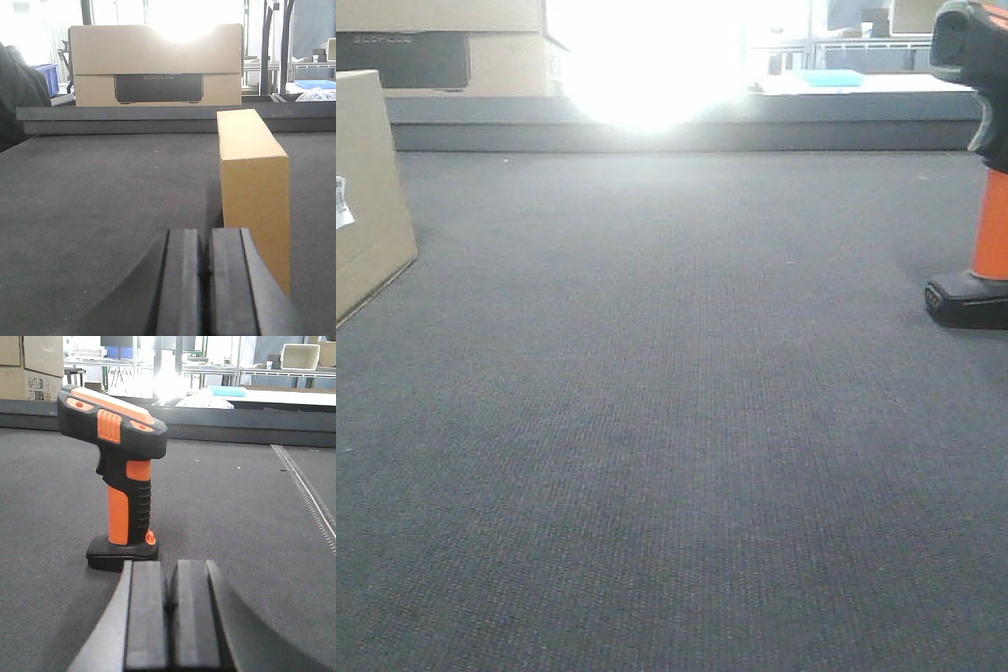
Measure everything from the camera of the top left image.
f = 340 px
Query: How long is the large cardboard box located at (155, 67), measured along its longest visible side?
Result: 0.48 metres
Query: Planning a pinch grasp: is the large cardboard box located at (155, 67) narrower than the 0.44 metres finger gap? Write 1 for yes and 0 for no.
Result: 1
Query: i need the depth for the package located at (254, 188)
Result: 0.28 metres
